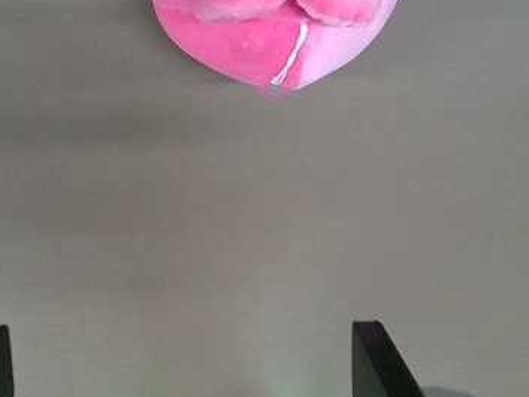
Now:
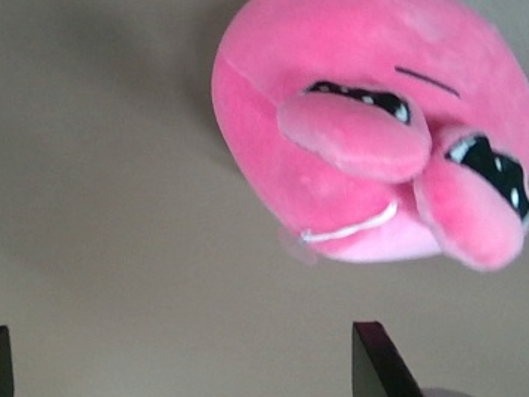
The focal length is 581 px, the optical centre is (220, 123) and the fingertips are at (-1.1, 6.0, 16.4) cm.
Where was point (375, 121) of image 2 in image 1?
out of view
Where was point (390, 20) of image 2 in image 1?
out of view
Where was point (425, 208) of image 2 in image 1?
[309, 10]
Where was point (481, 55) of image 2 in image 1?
out of view
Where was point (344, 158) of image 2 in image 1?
[235, 9]
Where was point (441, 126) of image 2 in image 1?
out of view
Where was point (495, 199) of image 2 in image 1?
out of view
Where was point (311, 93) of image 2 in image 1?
out of view
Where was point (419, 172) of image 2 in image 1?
out of view
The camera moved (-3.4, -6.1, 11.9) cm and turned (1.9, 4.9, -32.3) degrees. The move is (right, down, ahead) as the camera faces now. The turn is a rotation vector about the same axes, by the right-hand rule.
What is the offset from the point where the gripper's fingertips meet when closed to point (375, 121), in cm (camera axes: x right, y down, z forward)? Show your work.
In image 1: out of view, so can't triangulate
Depth by eye ~ 22.0 cm
Right of the camera = (x - centre x) * depth / focal length = (375 - 220) * 22.0 / 581 = 5.9 cm
Down from the camera = (y - centre y) * depth / focal length = (121 - 123) * 22.0 / 581 = -0.1 cm
Offset = (right, down, depth) - fingertips = (5.9, -0.1, 22.0) - (-1.1, 6.0, 16.4) = (7.0, -6.1, 5.6) cm
Between the fingers? no
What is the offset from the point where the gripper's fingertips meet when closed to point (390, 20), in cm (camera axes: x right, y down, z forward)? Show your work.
In image 1: out of view, so can't triangulate
Depth by eye ~ 28.0 cm
Right of the camera = (x - centre x) * depth / focal length = (390 - 220) * 28.0 / 581 = 8.2 cm
Down from the camera = (y - centre y) * depth / focal length = (20 - 123) * 28.0 / 581 = -5.0 cm
Offset = (right, down, depth) - fingertips = (8.2, -5.0, 28.0) - (-1.1, 6.0, 16.4) = (9.3, -11.0, 11.6) cm
Between the fingers? no
